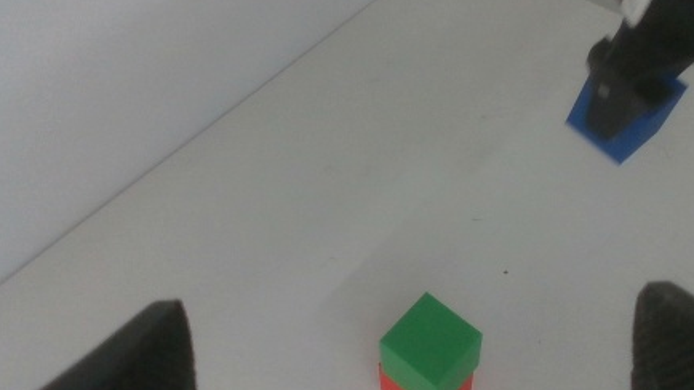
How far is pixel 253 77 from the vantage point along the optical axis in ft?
2.54

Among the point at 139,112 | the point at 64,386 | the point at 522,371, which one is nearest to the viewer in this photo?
the point at 64,386

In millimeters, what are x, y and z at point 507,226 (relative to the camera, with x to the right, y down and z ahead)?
(150, 29, 667)

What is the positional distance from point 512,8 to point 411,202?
0.32 meters

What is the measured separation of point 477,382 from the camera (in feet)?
1.89

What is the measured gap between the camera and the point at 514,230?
2.177ft

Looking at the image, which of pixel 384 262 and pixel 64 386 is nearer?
pixel 64 386

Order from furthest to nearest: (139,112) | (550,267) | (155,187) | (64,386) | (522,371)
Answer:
(155,187) > (139,112) > (550,267) > (522,371) > (64,386)

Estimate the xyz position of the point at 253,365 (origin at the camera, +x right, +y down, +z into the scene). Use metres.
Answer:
(-0.077, 0.141, 0.613)

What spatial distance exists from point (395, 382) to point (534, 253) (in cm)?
19.8

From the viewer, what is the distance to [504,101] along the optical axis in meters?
0.77

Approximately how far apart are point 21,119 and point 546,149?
476 mm

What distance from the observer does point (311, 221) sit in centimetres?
69.7

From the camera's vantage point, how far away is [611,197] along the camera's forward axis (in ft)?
2.21

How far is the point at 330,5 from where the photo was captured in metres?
0.81

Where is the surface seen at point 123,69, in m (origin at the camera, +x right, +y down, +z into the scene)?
(-0.193, -0.110, 0.645)

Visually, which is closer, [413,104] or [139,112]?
[139,112]

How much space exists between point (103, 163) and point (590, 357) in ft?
1.51

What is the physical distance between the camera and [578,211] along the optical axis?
0.67 metres

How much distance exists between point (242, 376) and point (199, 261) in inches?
4.92

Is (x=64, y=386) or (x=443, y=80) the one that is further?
(x=443, y=80)

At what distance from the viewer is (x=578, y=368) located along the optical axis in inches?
22.58

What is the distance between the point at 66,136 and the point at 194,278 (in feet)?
0.54
